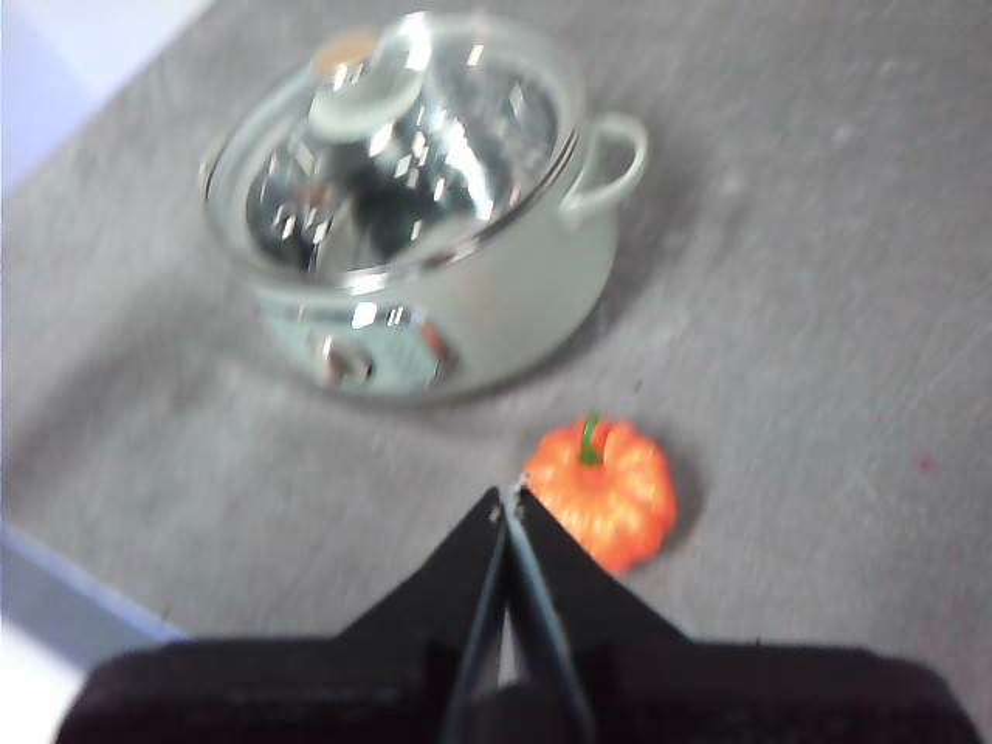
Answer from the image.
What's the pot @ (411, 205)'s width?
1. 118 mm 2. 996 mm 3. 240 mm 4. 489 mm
3. 240 mm
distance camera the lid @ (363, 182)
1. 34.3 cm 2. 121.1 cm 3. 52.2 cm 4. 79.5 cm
3. 52.2 cm
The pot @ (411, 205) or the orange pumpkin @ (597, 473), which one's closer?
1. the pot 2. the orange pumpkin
2. the orange pumpkin
